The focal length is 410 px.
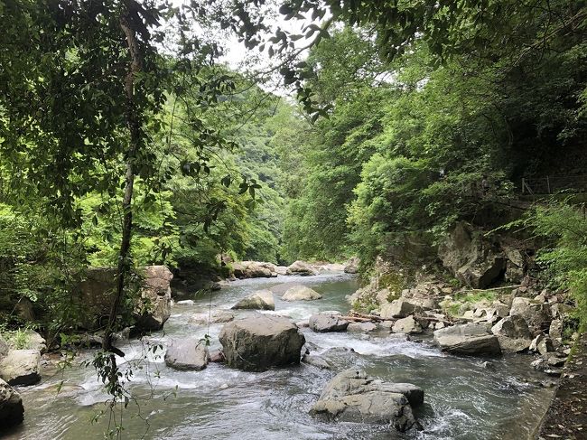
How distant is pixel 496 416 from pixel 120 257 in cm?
621

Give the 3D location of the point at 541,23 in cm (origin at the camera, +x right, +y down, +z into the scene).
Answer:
(407, -323, 676)

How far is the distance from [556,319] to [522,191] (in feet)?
21.5

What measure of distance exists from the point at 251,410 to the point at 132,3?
615 centimetres

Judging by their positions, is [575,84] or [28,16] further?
[575,84]

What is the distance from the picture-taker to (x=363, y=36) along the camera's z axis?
6102mm

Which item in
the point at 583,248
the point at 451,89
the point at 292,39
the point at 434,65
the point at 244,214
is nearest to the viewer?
the point at 292,39

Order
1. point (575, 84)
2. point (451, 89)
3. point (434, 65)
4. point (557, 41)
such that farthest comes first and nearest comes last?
point (575, 84) → point (451, 89) → point (557, 41) → point (434, 65)

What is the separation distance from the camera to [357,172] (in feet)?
67.8

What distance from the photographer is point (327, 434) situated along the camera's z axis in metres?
5.64

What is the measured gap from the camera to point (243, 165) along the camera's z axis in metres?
39.3

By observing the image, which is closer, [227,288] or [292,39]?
[292,39]

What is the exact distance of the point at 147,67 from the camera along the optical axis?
2076 mm

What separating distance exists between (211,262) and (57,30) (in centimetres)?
2067

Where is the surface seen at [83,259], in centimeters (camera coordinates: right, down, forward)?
(-114, 22, 224)

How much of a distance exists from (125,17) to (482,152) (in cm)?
1401

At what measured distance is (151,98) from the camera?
242 centimetres

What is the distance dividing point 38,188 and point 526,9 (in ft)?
13.6

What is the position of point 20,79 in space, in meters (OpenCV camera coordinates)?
(-1.44, -0.74, 2.16)

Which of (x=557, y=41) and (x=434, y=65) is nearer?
(x=434, y=65)

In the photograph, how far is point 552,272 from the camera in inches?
397

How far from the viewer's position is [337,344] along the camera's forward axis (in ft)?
34.1

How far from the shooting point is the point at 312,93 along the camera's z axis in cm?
196
